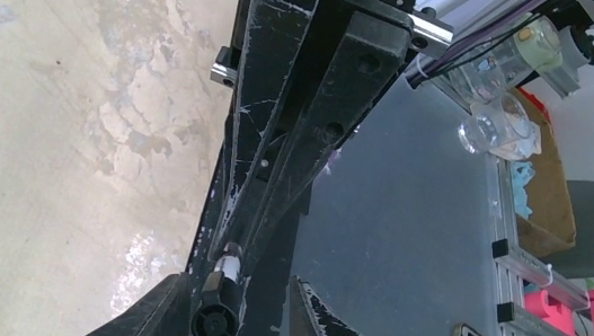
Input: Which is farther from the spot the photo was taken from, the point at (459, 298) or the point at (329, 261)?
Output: That's the point at (459, 298).
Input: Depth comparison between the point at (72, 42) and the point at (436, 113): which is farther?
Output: The point at (436, 113) is further away.
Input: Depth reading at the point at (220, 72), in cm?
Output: The point at (220, 72) sits about 24.5 centimetres away.
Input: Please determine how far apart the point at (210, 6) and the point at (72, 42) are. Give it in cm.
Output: Somewhere around 20.6 centimetres.
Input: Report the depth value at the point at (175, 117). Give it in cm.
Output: Around 51.8 centimetres.
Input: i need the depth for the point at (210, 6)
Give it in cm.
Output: 62.8 centimetres from the camera.
